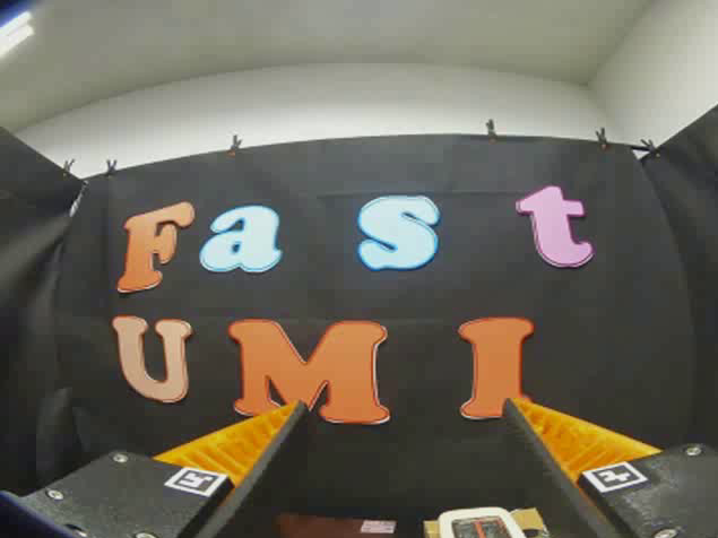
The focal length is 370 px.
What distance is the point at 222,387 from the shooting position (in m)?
0.841

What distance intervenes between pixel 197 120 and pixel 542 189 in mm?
1779

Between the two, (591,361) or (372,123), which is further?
(372,123)

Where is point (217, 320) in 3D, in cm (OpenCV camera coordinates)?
(-37.0, 14.9, 90.6)

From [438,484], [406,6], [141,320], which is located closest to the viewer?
[438,484]

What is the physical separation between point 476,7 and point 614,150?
1.318 metres

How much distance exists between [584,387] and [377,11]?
2187 millimetres

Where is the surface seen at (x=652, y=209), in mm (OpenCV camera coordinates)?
(939, -233, 907)

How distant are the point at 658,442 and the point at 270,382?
3.423 feet

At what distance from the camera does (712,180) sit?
71.2 centimetres

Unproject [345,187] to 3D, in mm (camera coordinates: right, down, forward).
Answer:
(-42, -262, 1013)

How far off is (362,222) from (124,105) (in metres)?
2.166

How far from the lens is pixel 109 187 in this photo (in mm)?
1143

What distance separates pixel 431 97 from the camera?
1.789 metres

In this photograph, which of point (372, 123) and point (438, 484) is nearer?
point (438, 484)

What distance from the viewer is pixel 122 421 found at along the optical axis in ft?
2.752

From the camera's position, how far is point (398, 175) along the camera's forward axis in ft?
3.316

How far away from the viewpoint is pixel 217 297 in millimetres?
930

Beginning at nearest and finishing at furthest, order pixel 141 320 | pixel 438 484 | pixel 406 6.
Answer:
pixel 438 484
pixel 141 320
pixel 406 6

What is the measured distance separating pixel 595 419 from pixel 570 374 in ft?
0.521

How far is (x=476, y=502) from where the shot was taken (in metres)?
0.666

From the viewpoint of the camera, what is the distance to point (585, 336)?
78.6cm

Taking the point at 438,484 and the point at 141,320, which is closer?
the point at 438,484
